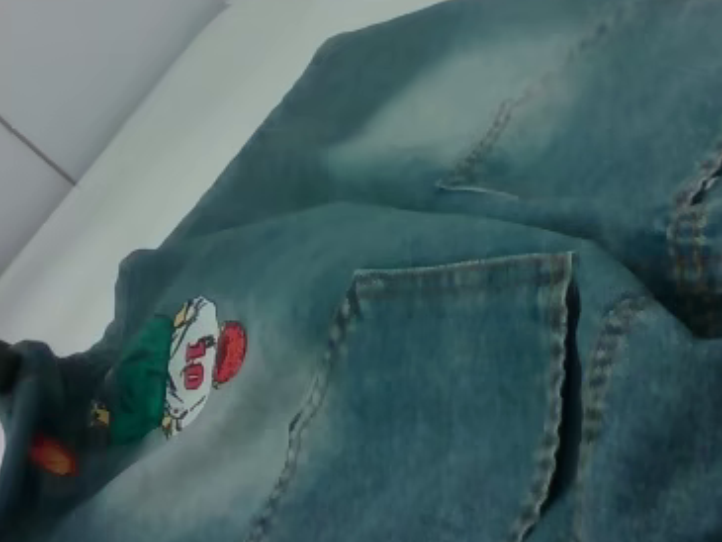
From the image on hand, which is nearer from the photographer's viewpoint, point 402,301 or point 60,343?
point 402,301

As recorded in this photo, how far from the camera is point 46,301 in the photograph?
2.532 ft

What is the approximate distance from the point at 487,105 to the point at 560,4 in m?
0.056

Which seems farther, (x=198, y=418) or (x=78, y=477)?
(x=78, y=477)

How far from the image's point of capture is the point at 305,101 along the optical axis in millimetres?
653

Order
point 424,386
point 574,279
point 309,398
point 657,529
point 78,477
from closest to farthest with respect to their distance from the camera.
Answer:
point 657,529, point 574,279, point 424,386, point 309,398, point 78,477

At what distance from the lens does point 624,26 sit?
17.40 inches

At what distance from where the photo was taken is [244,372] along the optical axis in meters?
0.440

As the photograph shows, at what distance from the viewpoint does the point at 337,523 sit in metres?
0.347

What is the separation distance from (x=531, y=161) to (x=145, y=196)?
40.8cm

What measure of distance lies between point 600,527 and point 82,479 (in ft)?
1.062

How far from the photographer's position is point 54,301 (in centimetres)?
75.8

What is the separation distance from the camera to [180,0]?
3.282ft

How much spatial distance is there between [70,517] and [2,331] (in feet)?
1.054

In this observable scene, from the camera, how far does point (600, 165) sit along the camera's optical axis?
38.6cm

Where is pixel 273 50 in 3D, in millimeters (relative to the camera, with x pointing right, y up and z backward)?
(-58, 147, -794)

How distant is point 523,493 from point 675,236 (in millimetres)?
72

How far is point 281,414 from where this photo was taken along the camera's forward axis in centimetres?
40.5

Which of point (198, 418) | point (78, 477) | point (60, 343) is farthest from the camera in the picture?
point (60, 343)

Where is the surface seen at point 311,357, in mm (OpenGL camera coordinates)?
(-17, -29, -402)

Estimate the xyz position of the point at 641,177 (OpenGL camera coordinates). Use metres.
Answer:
(0.085, 0.028, -0.364)

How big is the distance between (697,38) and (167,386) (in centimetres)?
25.3

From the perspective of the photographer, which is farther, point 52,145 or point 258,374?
point 52,145
